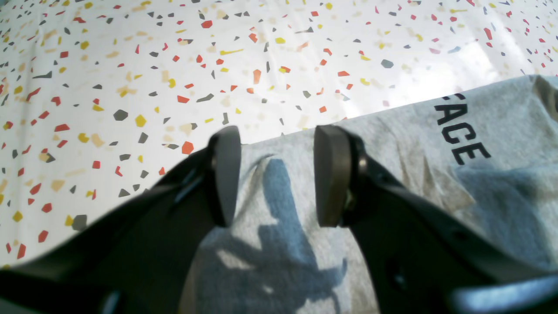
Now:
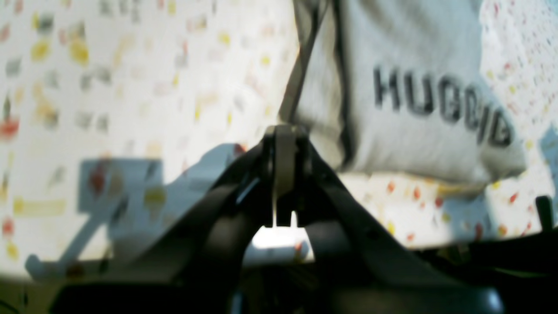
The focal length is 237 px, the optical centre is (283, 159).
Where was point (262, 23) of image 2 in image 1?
[255, 102]
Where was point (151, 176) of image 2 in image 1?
hidden
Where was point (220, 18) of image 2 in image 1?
[224, 108]
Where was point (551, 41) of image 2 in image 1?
[554, 31]
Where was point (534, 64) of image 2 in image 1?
[536, 61]
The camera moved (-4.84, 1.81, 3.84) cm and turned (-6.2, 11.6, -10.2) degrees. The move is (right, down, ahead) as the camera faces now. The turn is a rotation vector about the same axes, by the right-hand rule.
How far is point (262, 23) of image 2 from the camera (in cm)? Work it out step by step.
Match in image 1: (255, 102)
Lens distortion: small
Corrected for the turn = (255, 102) rotated by (6.2, -11.6, 10.2) degrees = (217, 62)
Shift in x = 217 − 262 = -45 px
Pixels from centre = 217 − 283 = -66 px
Depth = (focal length × move right − pixels from centre × move ahead) ÷ shift = (237 × (-4.84) − (-66) × 3.84) ÷ (-45) = (-1147.08 − (-253.44)) ÷ (-45) = -893.64 ÷ (-45) = 19.9 cm
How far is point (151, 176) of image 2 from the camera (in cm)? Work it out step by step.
Match in image 1: hidden, so can't triangulate
Depth ≈ 15.4 cm
